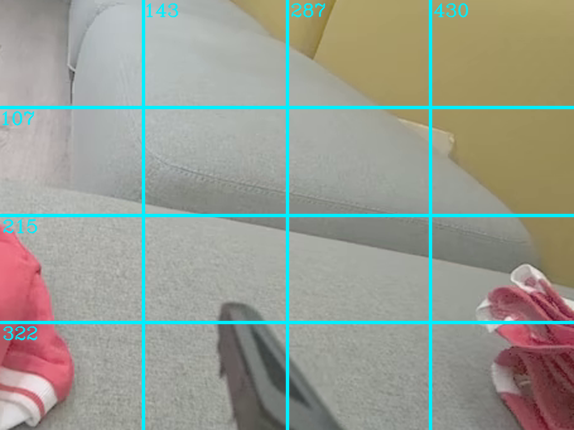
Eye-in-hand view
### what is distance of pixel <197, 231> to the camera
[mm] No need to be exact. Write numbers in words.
four hundred fifty-four millimetres

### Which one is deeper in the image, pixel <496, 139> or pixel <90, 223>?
pixel <496, 139>

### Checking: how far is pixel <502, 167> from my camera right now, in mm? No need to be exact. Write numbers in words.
one thousand sixty-one millimetres

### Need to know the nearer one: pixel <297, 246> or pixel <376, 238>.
pixel <297, 246>

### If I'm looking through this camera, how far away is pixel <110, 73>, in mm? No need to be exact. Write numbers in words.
one thousand thirty-four millimetres

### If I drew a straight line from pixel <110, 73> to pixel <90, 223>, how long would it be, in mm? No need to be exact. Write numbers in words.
six hundred ninety-seven millimetres

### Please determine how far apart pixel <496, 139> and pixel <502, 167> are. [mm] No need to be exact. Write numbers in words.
fifty-six millimetres

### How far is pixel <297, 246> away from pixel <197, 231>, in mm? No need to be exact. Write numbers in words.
eighty-one millimetres

